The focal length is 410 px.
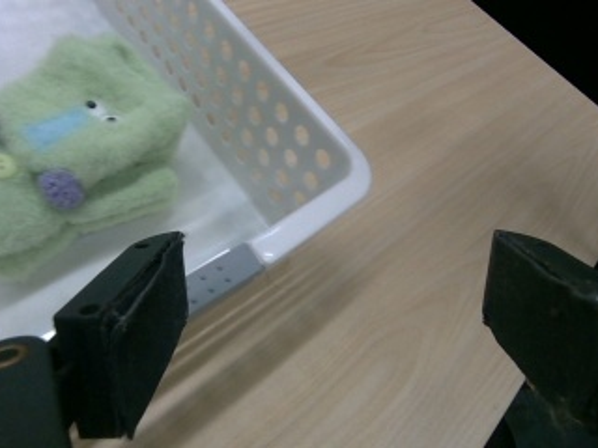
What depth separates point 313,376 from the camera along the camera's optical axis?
0.20 meters

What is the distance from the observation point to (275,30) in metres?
0.34

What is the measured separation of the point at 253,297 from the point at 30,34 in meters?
0.22

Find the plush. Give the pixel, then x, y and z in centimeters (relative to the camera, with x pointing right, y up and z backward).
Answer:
(49, 176), at (-10.1, 1.9, -16.4)

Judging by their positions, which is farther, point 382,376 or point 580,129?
point 580,129

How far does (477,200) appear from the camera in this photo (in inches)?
11.85

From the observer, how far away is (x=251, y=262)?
12.8 centimetres

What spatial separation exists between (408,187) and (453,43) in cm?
22.5

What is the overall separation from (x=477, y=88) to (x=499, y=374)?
274 mm

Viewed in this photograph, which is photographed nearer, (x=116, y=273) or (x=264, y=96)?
(x=116, y=273)

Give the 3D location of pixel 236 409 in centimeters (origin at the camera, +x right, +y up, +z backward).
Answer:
(-2.8, -8.3, -18.0)

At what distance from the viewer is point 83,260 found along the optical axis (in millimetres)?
193

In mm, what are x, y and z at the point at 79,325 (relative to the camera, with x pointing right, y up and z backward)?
(-33, -15, -61)

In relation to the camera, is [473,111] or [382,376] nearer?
[382,376]

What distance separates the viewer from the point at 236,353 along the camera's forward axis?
19.2 cm

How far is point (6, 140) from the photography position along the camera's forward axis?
0.17 meters

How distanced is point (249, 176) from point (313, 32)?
0.19 meters

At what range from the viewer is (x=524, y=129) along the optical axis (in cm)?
37.3
